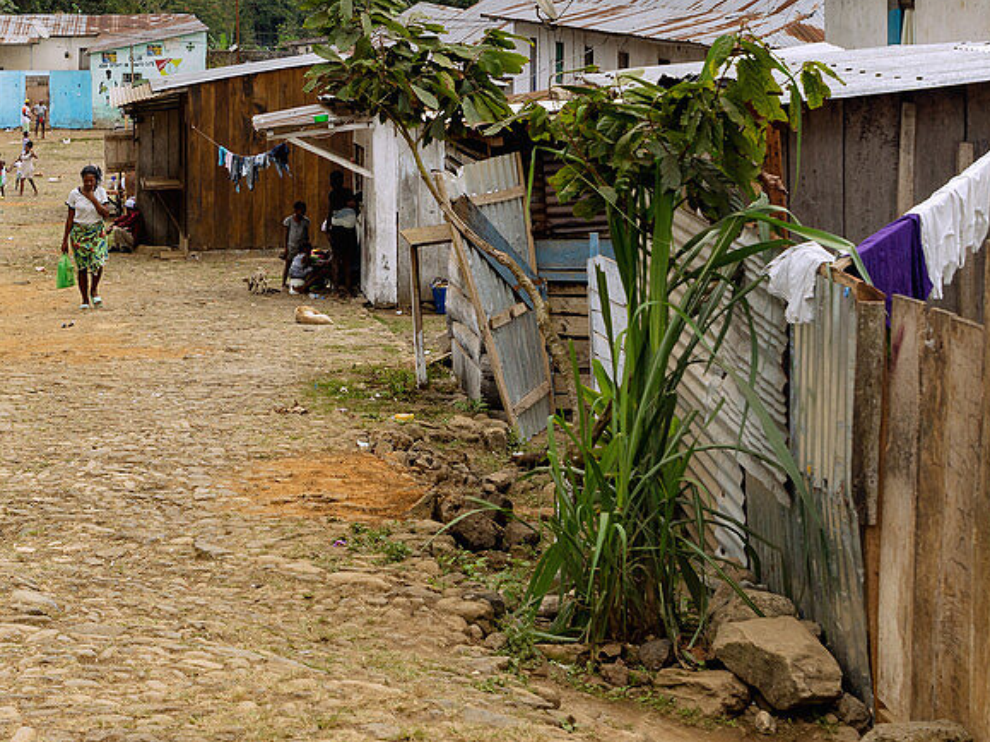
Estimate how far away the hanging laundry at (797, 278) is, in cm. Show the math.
Opposite edges: (802, 242), (802, 323)
True size ≈ 28.9 cm
Apparent size = 323 - 242 = 81 px
Focal length ≈ 1480 px
Distance from the camera = focal length * true size / apparent size = 1480 * 28.9 / 81 = 528.0 cm
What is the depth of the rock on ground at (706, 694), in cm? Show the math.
Opposite edges: (655, 689), (749, 693)
True size ≈ 33.2 cm
Apparent size = sqrt((749 - 655)^2 + (693 - 689)^2) = 94 px
Distance from the camera = focal length * true size / apparent size = 1480 * 33.2 / 94 = 522.7 cm
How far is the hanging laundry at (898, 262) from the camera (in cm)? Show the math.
Opposite edges: (899, 217), (924, 300)
True size ≈ 30.9 cm
Apparent size = sqrt((924 - 899)^2 + (300 - 217)^2) = 87 px
Distance from the camera = focal length * true size / apparent size = 1480 * 30.9 / 87 = 525.7 cm
